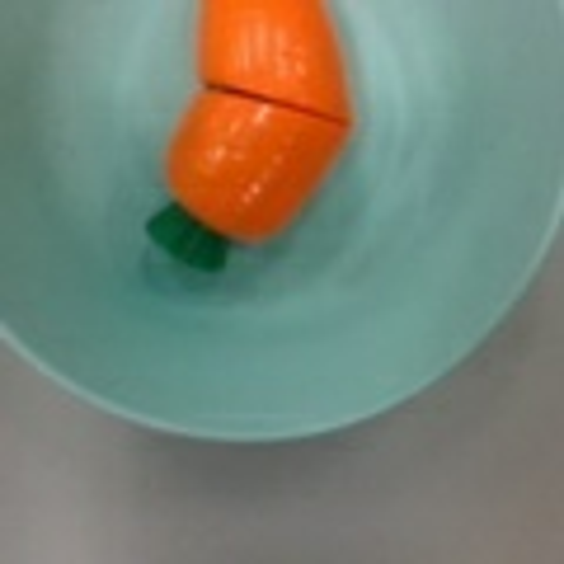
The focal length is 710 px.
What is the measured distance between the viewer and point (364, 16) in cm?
17.8

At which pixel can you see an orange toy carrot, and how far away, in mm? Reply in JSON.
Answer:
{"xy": [265, 119], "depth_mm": 151}

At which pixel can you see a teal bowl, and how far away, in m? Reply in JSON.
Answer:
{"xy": [448, 293], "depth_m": 0.167}

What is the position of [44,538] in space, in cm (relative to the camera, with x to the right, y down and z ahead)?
(-7.7, 6.9, 21.4)

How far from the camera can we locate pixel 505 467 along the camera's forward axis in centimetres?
21.2

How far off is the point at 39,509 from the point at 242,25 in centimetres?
14.8

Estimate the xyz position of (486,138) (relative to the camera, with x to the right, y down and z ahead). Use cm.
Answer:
(4.3, -4.0, 17.1)

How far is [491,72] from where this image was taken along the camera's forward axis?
168 millimetres

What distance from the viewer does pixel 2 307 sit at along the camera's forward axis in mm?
148

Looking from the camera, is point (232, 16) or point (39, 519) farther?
point (39, 519)

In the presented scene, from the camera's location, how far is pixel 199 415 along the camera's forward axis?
0.158 metres

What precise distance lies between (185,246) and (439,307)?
0.061 meters

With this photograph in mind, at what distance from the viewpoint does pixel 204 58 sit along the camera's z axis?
0.512 feet

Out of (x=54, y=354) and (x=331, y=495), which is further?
(x=331, y=495)

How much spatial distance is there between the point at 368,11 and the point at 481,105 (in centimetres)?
3.7

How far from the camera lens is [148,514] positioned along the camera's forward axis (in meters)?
0.212

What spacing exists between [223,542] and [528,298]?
11.5cm

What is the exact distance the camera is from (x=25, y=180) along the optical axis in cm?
16.9
